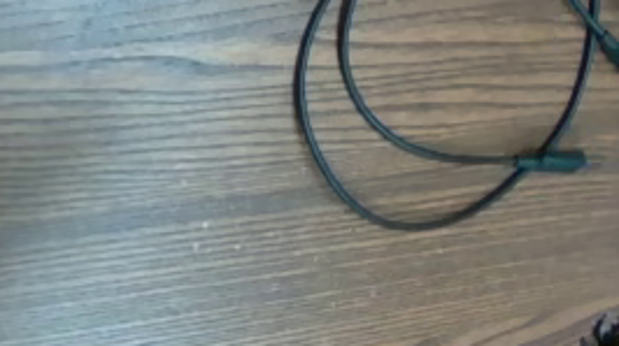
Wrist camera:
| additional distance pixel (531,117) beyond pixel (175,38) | 8.8 cm |
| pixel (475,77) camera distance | 39.5 cm |
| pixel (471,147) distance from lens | 40.2 cm |
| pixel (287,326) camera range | 37.7 cm |
